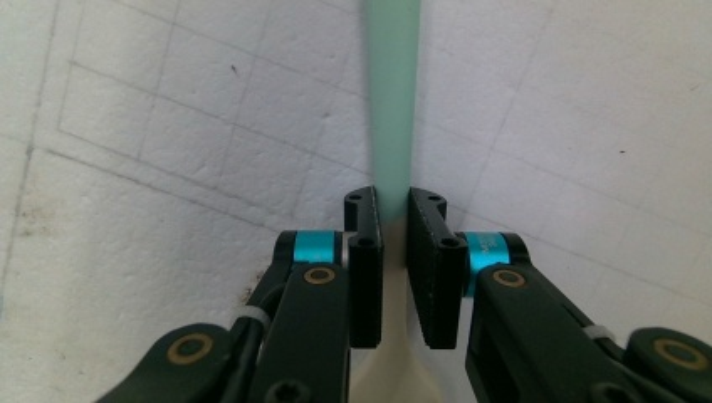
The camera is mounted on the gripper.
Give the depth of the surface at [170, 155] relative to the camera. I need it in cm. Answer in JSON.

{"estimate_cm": 10.6}

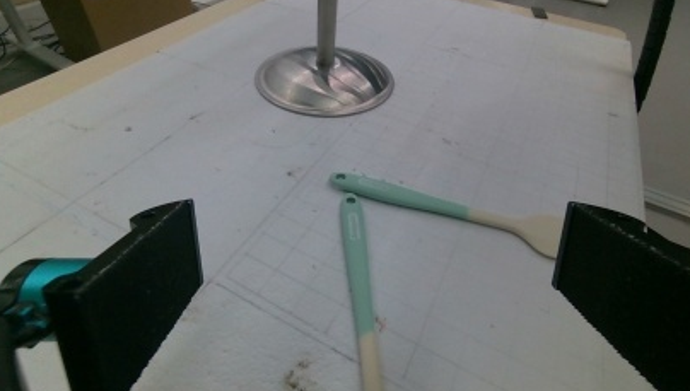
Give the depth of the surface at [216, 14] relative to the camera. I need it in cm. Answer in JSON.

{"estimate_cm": 52.0}

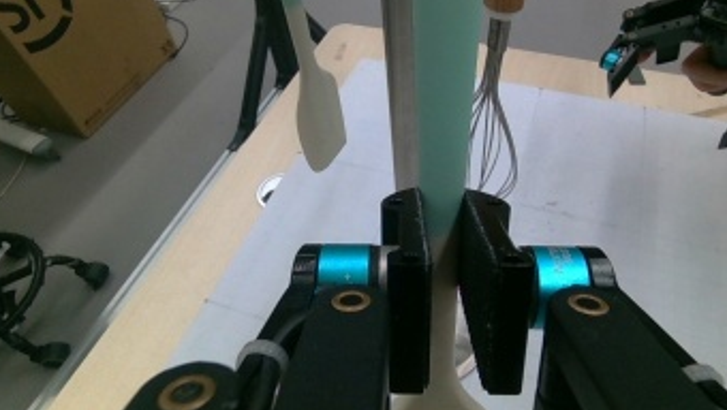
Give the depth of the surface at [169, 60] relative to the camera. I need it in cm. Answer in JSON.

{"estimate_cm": 180.9}

